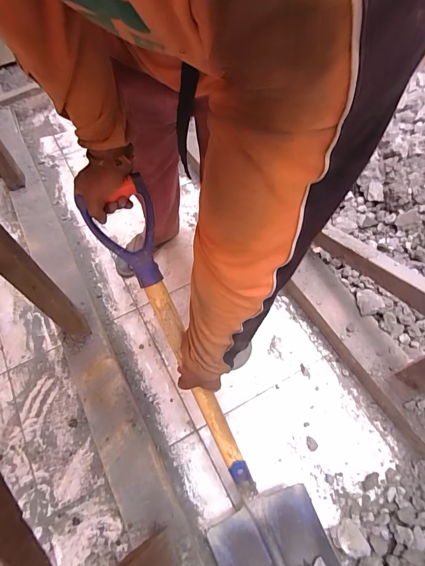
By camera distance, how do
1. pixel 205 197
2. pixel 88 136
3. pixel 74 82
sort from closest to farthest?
pixel 205 197 → pixel 74 82 → pixel 88 136

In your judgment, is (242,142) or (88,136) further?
(88,136)

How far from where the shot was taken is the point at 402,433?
32.91 inches

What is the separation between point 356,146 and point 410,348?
2.771ft

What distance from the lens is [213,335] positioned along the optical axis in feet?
1.441

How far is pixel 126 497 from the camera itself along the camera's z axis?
0.726 m

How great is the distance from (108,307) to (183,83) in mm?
735

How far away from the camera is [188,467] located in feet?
2.692

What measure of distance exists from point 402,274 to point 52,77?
0.712 m

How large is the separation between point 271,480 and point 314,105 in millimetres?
851

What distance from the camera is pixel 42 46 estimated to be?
351mm

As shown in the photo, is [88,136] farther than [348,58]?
Yes

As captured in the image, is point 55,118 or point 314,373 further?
point 55,118

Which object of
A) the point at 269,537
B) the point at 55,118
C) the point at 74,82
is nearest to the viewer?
the point at 74,82

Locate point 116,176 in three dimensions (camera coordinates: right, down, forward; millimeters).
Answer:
(-140, -154, 490)

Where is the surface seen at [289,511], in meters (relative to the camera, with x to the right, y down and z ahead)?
(0.167, 0.498, 0.711)

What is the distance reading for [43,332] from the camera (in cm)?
101.2

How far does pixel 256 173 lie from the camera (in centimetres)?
23.4

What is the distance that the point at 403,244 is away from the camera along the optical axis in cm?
91.3

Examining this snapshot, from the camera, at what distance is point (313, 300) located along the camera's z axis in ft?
3.108

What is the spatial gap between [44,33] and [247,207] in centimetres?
28.7

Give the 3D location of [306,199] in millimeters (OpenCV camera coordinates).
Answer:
(73, -64, 263)

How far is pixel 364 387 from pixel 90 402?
723 millimetres
